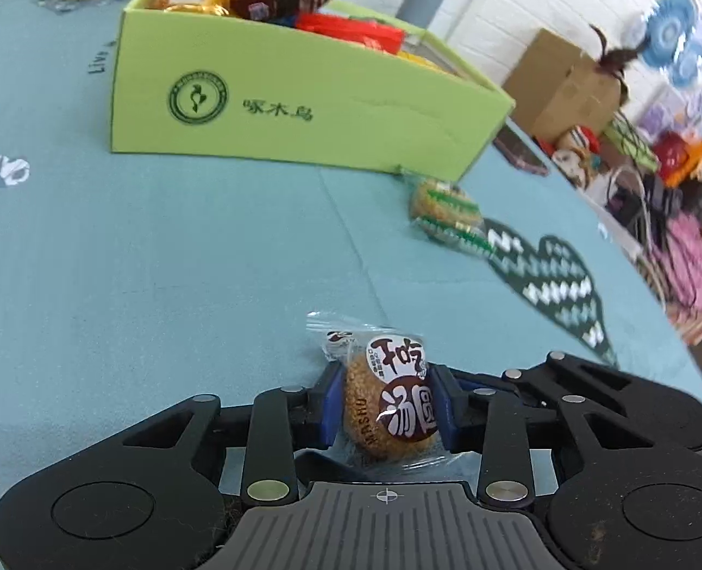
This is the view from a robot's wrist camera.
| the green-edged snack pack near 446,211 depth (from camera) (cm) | 25.9 |
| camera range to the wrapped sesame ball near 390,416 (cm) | 12.8 |
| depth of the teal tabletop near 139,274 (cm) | 16.7 |
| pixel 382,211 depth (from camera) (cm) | 26.7 |
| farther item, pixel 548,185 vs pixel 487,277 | pixel 548,185 |
